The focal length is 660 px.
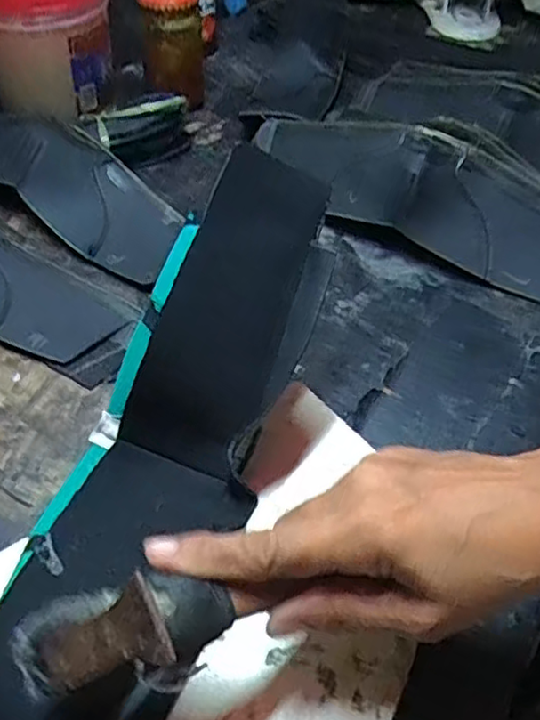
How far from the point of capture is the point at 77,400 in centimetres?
42.4

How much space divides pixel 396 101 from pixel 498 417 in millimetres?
377

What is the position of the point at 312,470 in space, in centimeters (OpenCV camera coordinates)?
(2.4, 6.3, 37.2)

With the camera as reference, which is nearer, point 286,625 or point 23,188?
point 286,625

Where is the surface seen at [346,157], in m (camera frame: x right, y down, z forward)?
(0.063, -0.166, 0.546)

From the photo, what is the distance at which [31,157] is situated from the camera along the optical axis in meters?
0.522

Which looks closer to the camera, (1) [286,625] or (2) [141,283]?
(1) [286,625]

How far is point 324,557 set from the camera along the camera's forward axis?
0.771ft

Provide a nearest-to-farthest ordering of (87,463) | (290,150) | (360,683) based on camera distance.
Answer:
(360,683) → (87,463) → (290,150)

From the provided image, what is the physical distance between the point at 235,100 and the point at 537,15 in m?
0.416

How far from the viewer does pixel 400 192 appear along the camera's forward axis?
1.677ft

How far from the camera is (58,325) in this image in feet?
1.506

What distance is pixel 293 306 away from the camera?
358 millimetres

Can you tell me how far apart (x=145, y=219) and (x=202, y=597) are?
36.7 cm

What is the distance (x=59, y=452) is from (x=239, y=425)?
0.400ft

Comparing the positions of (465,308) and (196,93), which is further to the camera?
(196,93)

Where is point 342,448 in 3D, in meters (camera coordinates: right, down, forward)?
(0.042, 0.051, 0.380)

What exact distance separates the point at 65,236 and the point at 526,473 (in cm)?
40.1

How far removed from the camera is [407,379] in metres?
0.446

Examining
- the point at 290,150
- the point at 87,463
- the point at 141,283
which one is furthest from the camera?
the point at 290,150

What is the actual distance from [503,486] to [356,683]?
11.5 cm

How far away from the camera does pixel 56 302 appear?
47.4 centimetres

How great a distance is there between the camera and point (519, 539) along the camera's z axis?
23.8cm
